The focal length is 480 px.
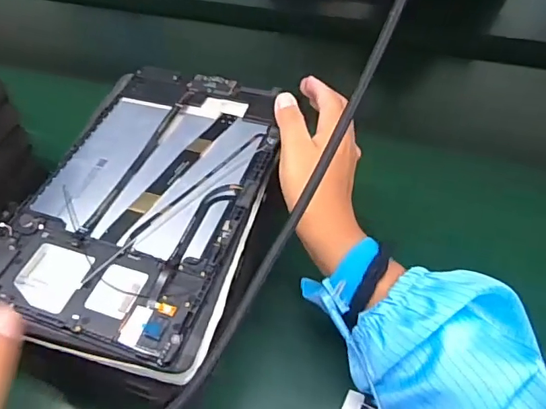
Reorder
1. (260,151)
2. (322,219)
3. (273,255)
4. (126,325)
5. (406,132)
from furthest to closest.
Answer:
(406,132)
(260,151)
(322,219)
(126,325)
(273,255)

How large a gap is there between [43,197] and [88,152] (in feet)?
0.169

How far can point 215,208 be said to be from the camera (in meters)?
0.322

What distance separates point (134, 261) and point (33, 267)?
2.59 inches

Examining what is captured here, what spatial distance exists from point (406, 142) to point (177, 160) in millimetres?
621

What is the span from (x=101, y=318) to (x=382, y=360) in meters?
0.163

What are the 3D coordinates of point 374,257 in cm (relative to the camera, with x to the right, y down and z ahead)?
(6.2, 3.3, 30.3)

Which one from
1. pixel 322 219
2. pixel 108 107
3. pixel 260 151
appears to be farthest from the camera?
pixel 108 107

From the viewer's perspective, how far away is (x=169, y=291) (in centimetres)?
28.0

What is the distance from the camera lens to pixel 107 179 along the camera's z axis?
0.343 m

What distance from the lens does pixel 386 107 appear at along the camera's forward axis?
34.27 inches

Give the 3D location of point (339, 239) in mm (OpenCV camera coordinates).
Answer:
(43, 23, 319)

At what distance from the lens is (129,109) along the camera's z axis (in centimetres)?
39.1

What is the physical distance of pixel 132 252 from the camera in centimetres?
29.9

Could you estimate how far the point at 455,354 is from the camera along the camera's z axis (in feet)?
0.868

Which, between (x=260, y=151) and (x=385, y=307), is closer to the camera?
(x=385, y=307)

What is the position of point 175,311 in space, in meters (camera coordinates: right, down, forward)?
(-0.056, 0.061, 0.272)

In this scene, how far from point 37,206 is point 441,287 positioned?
0.265m

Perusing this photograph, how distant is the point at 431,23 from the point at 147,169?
0.625 metres

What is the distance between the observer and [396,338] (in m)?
0.276

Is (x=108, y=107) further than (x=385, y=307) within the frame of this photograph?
Yes

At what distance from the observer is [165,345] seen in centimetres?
25.7

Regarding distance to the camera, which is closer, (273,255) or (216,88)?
(273,255)
